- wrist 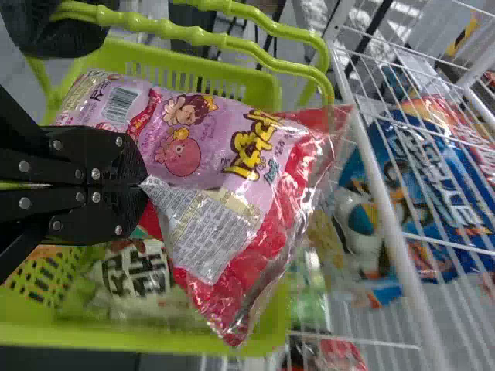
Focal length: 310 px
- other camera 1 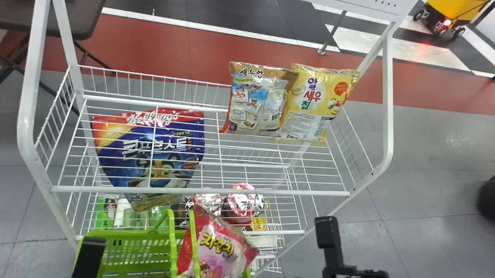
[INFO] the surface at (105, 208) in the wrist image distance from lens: 14 cm
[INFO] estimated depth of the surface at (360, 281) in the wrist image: 44 cm
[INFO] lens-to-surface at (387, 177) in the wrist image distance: 44 cm
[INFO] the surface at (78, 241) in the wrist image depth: 13 cm
